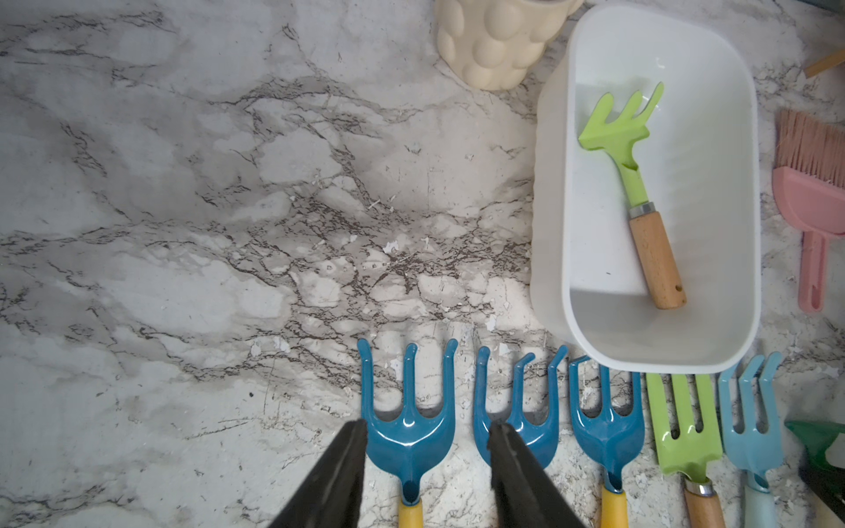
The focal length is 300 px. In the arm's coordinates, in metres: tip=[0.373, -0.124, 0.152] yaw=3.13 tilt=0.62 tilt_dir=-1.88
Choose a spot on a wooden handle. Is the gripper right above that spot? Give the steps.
Wooden handle: pixel (647, 226)
Going straight down, the gripper lands at: (390, 360)
Gap right in the image: about 0.218 m
Gap up in the image: about 0.105 m
Image right, in the arm's axes = (cos(yaw), sin(yaw)) = (cos(3.13), sin(3.13)) = (-1.000, 0.012)
Image up, in the arm's axes = (-sin(yaw), cos(yaw)) = (-0.012, -1.000)
Move = gap right * image right + gap up * image up = 0.218 * (-1.000, 0.012) + 0.105 * (-0.012, -1.000) = (-0.219, -0.102) m
New position = tip + move = (0.373, -0.124) + (-0.219, -0.102) = (0.154, -0.226) m
Length of the move = sqrt((-0.219)^2 + (-0.102)^2) = 0.242 m
Lined up (within 0.02 m)? 0.242 >= 0.02, so no
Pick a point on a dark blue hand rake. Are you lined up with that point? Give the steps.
Dark blue hand rake: pixel (538, 435)
Going straight down, the gripper lands at: (390, 360)
Gap right in the image: about 0.118 m
Gap up in the image: about -0.057 m
Image right, in the arm's axes = (cos(yaw), sin(yaw)) = (cos(3.13), sin(3.13)) = (-1.000, 0.012)
Image up, in the arm's axes = (-sin(yaw), cos(yaw)) = (-0.012, -1.000)
Move = gap right * image right + gap up * image up = 0.118 * (-1.000, 0.012) + (-0.057) * (-0.012, -1.000) = (-0.117, 0.058) m
New position = tip + move = (0.373, -0.124) + (-0.117, 0.058) = (0.256, -0.066) m
Length of the move = sqrt((-0.117)^2 + 0.058^2) = 0.131 m
Lined up (within 0.02 m)? 0.131 >= 0.02, so no
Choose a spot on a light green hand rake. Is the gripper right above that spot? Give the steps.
Light green hand rake: pixel (685, 453)
Going straight down, the gripper lands at: (390, 360)
Gap right in the image: about 0.263 m
Gap up in the image: about -0.084 m
Image right, in the arm's axes = (cos(yaw), sin(yaw)) = (cos(3.13), sin(3.13)) = (-1.000, 0.012)
Image up, in the arm's axes = (-sin(yaw), cos(yaw)) = (-0.012, -1.000)
Move = gap right * image right + gap up * image up = 0.263 * (-1.000, 0.012) + (-0.084) * (-0.012, -1.000) = (-0.262, 0.087) m
New position = tip + move = (0.373, -0.124) + (-0.262, 0.087) = (0.111, -0.037) m
Length of the move = sqrt((-0.262)^2 + 0.087^2) = 0.276 m
Lined up (within 0.02 m)? 0.276 >= 0.02, so no
